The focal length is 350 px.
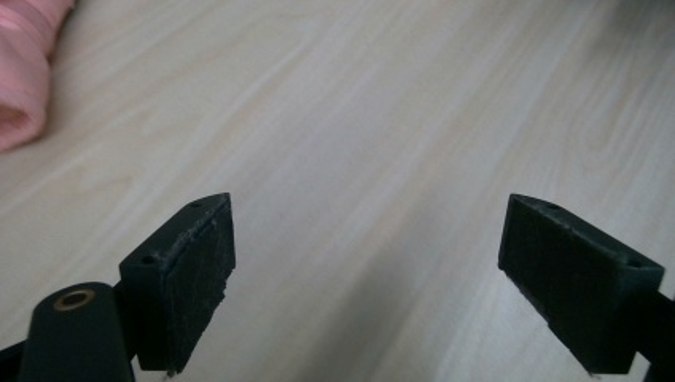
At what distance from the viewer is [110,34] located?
189 millimetres

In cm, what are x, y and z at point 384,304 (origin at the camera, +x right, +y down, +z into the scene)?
(1.9, 4.5, 13.8)

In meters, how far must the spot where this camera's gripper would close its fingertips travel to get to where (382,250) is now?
0.039

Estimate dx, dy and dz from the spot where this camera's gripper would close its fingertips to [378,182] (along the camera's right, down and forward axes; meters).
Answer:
(0.009, -0.012, 0.046)

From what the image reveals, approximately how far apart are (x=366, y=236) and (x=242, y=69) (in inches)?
4.36

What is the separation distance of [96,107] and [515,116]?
0.211 metres

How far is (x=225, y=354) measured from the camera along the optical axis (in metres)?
0.128

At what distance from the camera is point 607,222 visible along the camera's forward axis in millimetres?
156

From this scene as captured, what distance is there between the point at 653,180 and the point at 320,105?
0.543 feet

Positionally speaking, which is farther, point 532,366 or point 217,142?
point 217,142

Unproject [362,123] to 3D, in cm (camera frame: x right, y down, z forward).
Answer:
(1.2, -3.4, 17.3)

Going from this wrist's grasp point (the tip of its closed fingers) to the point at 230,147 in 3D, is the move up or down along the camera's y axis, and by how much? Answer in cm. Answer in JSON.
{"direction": "up", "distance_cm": 2.8}

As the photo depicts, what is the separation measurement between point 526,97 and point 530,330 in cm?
11.8

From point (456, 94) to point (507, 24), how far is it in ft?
0.220

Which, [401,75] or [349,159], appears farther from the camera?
[401,75]

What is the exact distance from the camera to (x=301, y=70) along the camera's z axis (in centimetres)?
18.4

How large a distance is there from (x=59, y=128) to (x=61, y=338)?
0.500 feet

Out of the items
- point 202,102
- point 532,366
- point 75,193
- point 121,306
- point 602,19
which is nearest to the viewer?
point 121,306

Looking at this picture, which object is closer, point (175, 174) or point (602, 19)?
point (175, 174)

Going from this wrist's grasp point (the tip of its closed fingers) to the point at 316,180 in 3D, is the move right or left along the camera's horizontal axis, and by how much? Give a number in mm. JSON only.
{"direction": "left", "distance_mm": 20}

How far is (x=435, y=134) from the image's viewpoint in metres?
0.171

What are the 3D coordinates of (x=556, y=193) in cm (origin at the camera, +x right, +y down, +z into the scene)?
(10.2, 0.1, 16.1)

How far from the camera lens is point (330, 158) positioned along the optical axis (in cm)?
16.4

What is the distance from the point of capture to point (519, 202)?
8.7cm

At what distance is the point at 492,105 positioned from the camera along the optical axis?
180mm

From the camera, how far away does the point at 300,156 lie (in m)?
0.163

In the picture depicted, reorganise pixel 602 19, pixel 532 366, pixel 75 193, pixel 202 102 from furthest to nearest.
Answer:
pixel 602 19
pixel 202 102
pixel 75 193
pixel 532 366
